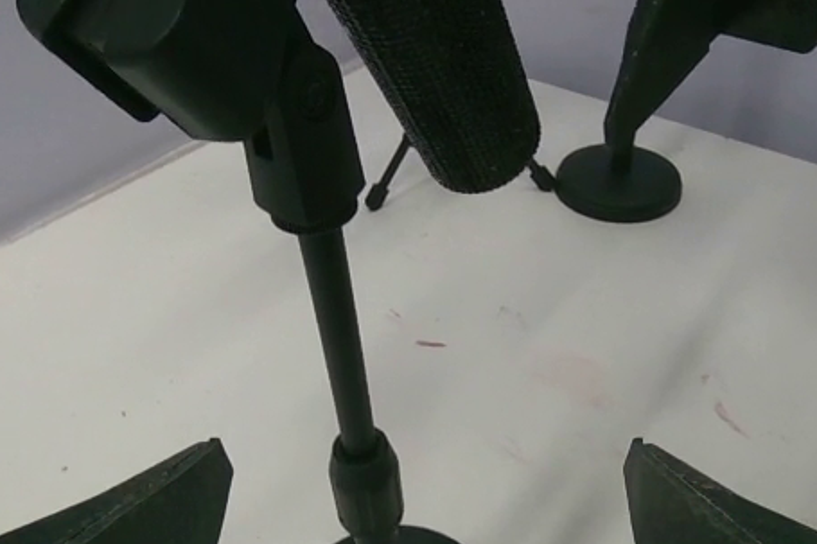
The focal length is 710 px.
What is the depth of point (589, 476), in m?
0.41
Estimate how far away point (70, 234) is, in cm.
58.4
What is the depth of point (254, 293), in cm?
52.5
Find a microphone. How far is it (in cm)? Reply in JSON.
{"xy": [417, 2], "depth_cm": 15.9}
